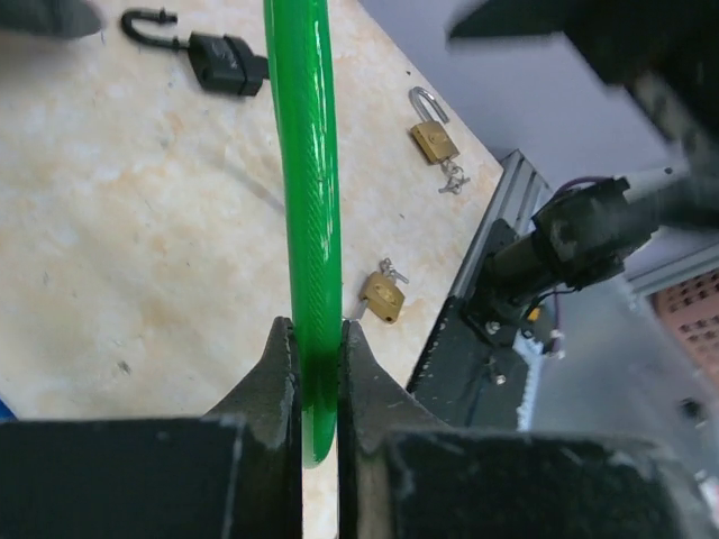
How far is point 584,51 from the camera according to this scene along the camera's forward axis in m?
0.23

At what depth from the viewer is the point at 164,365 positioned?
27.5 cm

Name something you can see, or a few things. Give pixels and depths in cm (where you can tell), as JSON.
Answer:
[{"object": "table", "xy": [64, 225], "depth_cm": 27.3}, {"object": "green cable", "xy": [306, 168]}, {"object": "brass padlock", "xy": [384, 294], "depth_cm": 41.1}]

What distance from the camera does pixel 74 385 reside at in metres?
0.24

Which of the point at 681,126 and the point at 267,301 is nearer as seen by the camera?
the point at 681,126

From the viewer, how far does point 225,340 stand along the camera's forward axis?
1.013ft

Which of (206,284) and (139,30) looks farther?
(139,30)

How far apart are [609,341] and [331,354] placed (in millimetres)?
659

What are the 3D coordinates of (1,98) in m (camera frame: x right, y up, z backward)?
(-0.221, 0.106, -0.281)

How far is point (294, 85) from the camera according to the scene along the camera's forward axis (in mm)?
100

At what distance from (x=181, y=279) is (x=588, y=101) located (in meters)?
0.64

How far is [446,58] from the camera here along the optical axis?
747 millimetres

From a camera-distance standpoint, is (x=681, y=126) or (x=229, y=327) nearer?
(x=681, y=126)

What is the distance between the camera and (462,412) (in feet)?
1.38

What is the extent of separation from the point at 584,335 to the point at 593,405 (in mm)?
102

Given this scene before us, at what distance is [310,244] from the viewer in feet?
0.35

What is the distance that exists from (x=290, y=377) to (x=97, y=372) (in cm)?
20.0

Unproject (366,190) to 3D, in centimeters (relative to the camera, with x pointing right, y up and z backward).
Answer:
(0.6, 7.8, -48.4)
